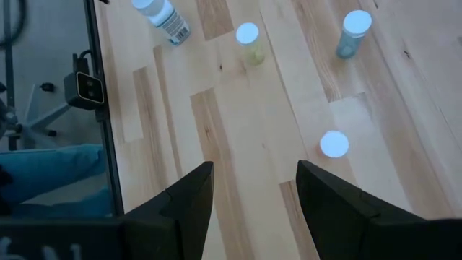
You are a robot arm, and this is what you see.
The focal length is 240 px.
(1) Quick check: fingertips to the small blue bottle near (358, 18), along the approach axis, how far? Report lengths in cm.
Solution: About 17.0 cm along the axis.
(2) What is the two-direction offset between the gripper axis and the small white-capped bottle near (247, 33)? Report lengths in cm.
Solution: Go 0.5 cm right and 6.7 cm up.
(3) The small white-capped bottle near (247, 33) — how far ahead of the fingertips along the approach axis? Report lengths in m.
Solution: About 0.197 m along the axis.
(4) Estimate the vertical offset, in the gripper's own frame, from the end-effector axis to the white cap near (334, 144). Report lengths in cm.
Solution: You'd move 3.6 cm down.
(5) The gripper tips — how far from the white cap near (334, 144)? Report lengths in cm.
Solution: Distance is 14.8 cm.
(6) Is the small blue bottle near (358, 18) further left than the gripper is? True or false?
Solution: False.
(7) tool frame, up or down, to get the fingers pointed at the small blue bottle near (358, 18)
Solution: Move the gripper up.
